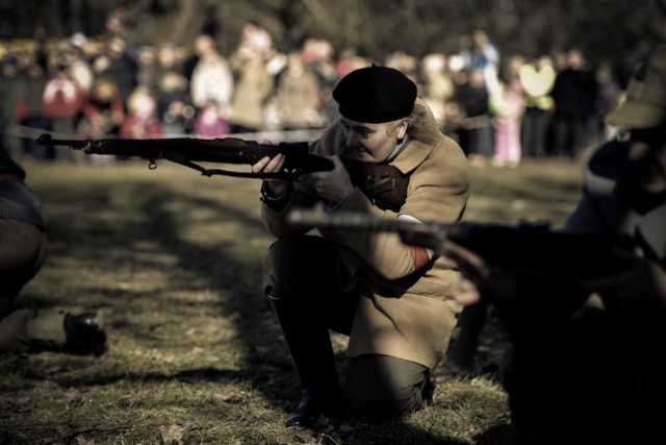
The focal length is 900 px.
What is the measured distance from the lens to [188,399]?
5.20 meters

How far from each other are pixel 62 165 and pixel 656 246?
689 inches

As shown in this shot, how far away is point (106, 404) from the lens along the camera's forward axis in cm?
510

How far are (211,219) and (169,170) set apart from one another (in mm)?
6782

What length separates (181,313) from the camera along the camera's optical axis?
23.9 feet

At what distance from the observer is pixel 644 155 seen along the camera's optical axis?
3.19m

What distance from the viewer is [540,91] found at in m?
20.8

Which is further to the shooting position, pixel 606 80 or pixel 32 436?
pixel 606 80

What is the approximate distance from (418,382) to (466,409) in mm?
329

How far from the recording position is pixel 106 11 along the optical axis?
32719mm

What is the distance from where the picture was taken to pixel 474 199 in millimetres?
13406

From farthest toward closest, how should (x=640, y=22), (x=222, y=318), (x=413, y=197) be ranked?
(x=640, y=22) > (x=222, y=318) > (x=413, y=197)

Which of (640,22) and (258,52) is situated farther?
(640,22)

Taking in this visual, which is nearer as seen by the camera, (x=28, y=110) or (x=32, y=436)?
(x=32, y=436)

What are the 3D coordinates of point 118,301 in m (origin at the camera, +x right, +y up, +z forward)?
(-1.84, -0.68, 7.66)

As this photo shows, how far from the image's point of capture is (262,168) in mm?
4586

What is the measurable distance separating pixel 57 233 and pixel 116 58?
9735 mm

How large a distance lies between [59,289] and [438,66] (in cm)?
1269

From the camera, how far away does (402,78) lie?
15.2 ft

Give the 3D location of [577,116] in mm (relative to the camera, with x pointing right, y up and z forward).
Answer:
(5818, 2531, 21344)

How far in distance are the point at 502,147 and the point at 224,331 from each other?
14139 mm

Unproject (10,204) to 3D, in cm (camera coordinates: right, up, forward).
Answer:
(-202, 11, 562)

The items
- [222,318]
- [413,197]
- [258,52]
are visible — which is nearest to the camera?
[413,197]
